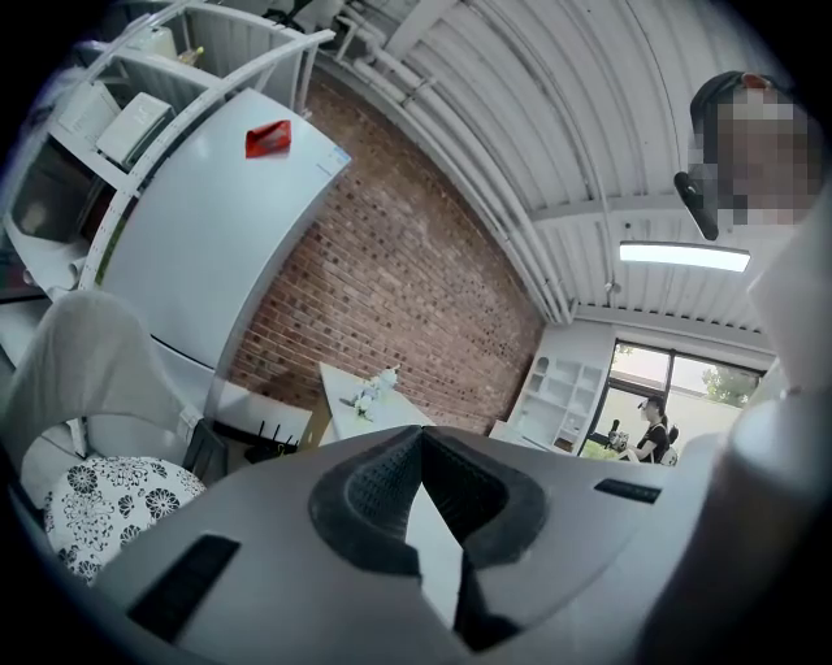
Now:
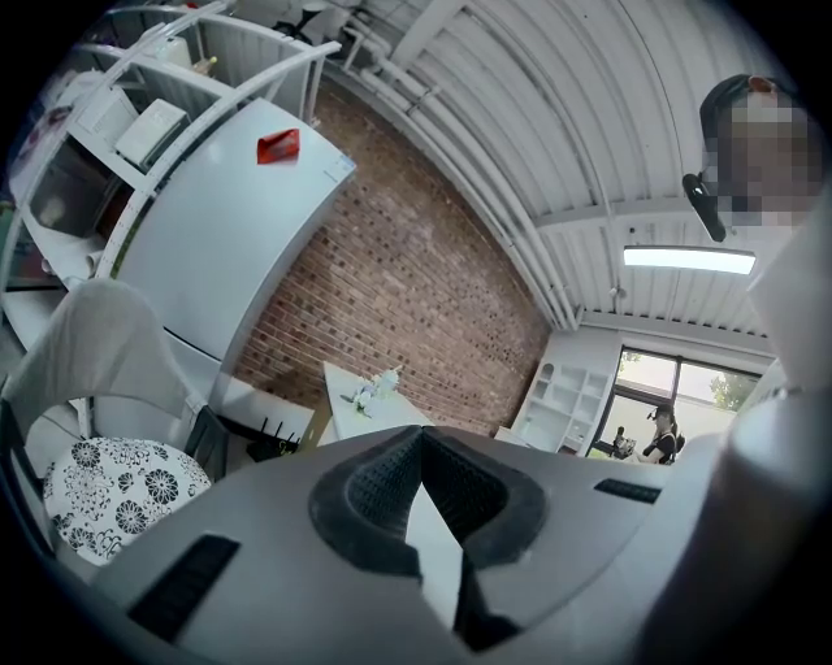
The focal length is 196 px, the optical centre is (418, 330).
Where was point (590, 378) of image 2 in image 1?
[585, 371]
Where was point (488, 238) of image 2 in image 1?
[483, 232]
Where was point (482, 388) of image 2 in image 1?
[479, 383]
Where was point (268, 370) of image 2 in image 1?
[263, 373]
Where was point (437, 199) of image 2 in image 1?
[432, 192]
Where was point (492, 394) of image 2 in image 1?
[488, 388]
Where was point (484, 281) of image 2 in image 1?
[479, 276]
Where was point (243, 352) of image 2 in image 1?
[237, 355]
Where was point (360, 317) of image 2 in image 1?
[356, 315]
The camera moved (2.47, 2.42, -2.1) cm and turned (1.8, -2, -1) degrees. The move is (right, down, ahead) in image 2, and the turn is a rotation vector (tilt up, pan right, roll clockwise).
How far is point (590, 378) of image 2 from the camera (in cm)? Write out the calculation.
In image 1: (585, 371)
Lens distortion: too large to triangulate
Depth by eye ≈ 210.9 cm
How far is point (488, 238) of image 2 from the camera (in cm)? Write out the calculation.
In image 1: (483, 232)
Lens distortion: too large to triangulate
Depth by eye ≈ 188.0 cm
